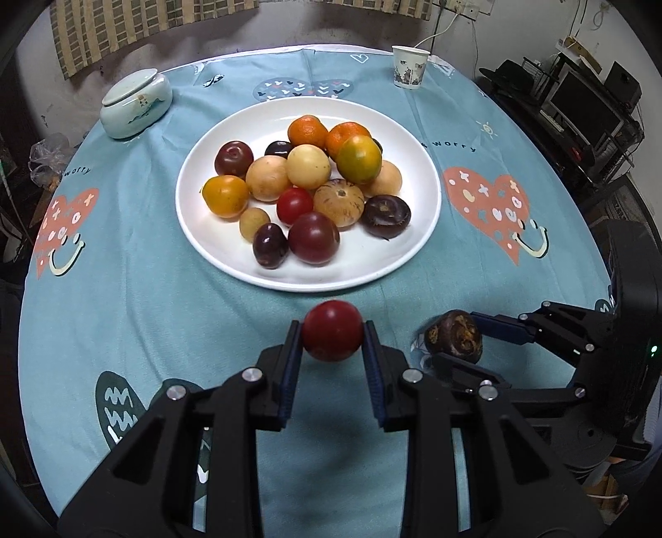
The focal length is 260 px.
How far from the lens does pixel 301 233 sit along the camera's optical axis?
0.583ft

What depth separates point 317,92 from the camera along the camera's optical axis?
0.343 metres

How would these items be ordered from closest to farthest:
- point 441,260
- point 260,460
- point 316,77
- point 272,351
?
1. point 272,351
2. point 260,460
3. point 441,260
4. point 316,77

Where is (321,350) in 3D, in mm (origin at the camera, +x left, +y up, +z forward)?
(4, -40, 111)

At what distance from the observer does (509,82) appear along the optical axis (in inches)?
28.13

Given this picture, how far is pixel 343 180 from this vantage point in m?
0.202

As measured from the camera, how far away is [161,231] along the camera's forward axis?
20.7 cm

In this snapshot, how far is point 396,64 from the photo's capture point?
1.158ft

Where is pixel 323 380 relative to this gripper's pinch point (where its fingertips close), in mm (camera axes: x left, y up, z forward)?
(5, -50, 38)

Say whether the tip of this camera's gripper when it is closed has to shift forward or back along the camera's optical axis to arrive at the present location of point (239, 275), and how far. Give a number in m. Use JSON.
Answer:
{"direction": "forward", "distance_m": 0.035}

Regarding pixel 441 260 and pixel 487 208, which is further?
pixel 487 208

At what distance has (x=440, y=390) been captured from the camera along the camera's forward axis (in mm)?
68

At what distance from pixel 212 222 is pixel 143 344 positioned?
0.408 feet

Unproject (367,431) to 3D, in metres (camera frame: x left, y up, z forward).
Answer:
(-0.027, -0.122, 0.154)

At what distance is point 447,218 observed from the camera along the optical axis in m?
0.243

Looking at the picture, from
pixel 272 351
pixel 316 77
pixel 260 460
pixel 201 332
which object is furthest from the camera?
pixel 316 77

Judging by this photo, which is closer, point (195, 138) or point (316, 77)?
point (195, 138)

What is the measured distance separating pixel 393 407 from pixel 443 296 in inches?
6.30

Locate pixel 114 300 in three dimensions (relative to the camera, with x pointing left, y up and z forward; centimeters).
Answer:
(20.0, -3.5, 17.1)

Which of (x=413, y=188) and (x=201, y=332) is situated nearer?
(x=201, y=332)

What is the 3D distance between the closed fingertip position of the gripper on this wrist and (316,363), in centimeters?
5.9

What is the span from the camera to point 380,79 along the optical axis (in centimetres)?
38.6

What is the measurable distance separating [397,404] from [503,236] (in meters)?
0.262

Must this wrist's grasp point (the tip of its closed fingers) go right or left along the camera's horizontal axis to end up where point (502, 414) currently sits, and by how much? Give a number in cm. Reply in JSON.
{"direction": "right", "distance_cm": 5.2}

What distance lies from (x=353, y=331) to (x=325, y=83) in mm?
421

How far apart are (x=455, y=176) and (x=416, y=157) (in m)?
0.068

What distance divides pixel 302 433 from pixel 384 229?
0.561 ft
